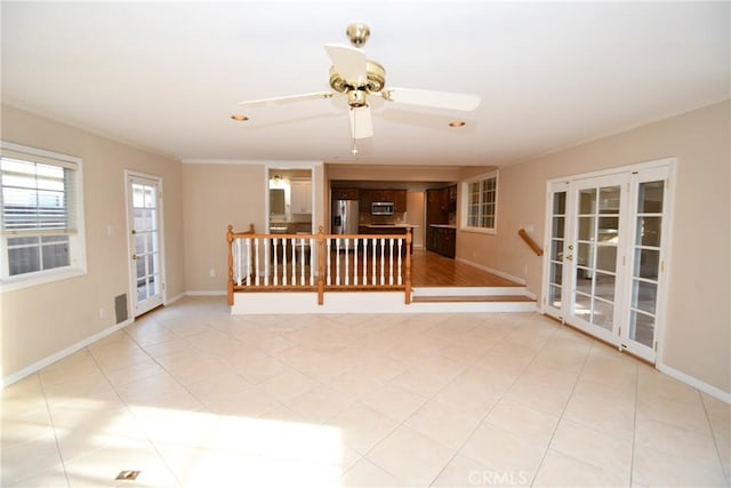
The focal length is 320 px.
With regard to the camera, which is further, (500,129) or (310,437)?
(500,129)

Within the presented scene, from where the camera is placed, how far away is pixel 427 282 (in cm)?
551

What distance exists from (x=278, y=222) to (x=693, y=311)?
7522 millimetres

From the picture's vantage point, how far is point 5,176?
2762mm

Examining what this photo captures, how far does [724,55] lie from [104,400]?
16.0 ft

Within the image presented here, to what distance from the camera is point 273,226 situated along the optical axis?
8.01m

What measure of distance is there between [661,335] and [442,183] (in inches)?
264

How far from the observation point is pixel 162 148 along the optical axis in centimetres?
464

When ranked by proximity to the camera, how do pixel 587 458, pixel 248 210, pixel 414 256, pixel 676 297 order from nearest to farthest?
pixel 587 458, pixel 676 297, pixel 248 210, pixel 414 256

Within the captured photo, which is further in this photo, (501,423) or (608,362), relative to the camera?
(608,362)

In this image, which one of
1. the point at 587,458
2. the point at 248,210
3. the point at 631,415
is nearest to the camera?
the point at 587,458

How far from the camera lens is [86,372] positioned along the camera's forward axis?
2.99 metres

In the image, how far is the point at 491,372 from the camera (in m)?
3.06

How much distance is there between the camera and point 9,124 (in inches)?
108

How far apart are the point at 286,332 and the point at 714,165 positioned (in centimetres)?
448

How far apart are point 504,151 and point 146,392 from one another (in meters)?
5.04

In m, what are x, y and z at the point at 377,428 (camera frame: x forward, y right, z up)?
(2.25, 0.08, -1.28)

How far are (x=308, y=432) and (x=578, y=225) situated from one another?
4.02 meters

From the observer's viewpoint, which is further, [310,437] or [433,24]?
[310,437]

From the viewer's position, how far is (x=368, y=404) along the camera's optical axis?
2.53m

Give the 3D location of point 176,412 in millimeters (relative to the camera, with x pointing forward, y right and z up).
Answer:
(2398, -1404, -1247)

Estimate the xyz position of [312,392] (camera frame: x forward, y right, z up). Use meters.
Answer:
(2.68, -0.44, -1.23)

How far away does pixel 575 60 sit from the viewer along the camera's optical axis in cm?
201
